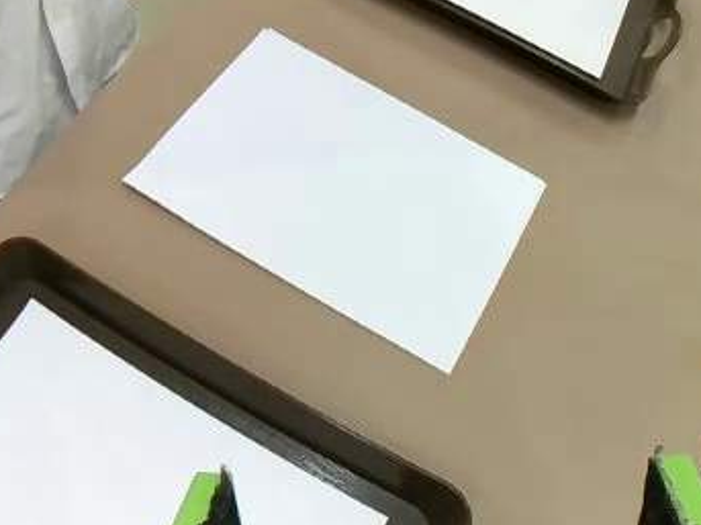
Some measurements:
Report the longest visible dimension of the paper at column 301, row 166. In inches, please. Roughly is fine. Somewhere around 12 inches.
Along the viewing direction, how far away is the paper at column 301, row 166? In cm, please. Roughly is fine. It's roughly 61 centimetres from the lens.
